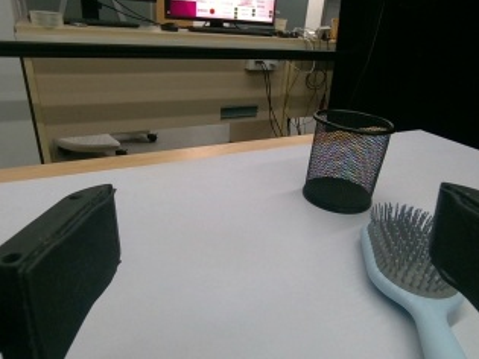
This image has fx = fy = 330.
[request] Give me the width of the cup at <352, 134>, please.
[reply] Best guess: 7.5 cm.
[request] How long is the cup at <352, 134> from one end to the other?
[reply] 12.3 cm.
